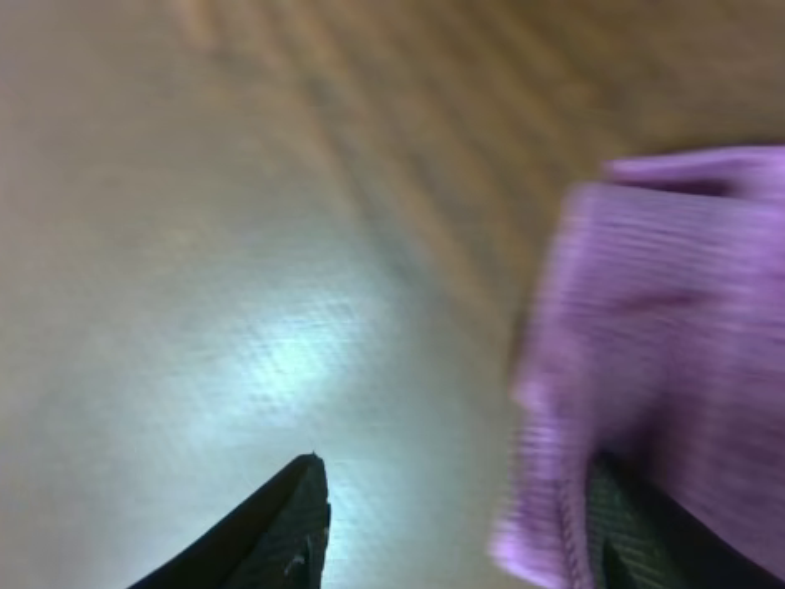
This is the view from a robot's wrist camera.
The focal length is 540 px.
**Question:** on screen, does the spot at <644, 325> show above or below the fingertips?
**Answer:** Above.

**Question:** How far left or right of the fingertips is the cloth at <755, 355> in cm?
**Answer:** Right: 6.8 cm.

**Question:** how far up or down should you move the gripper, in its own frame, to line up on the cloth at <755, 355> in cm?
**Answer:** Up: 1.0 cm.

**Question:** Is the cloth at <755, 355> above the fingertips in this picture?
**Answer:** Yes.

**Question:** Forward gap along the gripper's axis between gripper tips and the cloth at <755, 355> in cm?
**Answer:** 3.2 cm.

